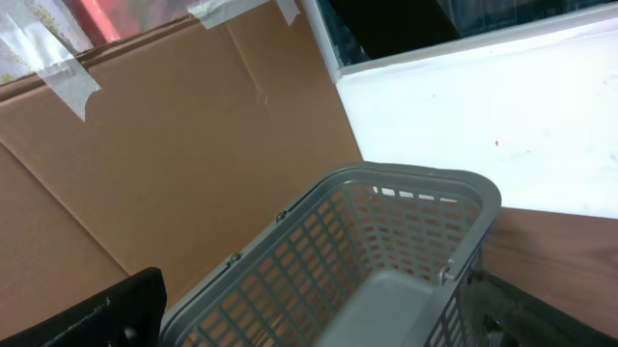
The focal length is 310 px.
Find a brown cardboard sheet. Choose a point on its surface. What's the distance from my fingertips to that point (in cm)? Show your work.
Where the fingertips would meet: pixel (308, 284), depth ≈ 9.5 cm
Brown cardboard sheet: pixel (174, 145), depth ≈ 52.2 cm
Ahead = object depth - fingertip depth = 52.2 - 9.5 = 42.7 cm
Right of the fingertips ≈ -22.8 cm
Down from the fingertips ≈ -8.2 cm
Straight-line distance = sqrt(ahead^2 + right^2 + down^2) = sqrt(42.7^2 + (-22.8)^2 + (-8.2)^2) = 49.1 cm
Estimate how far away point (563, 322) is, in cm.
6.1
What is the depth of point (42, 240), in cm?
40.8
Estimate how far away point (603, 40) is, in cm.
46.2
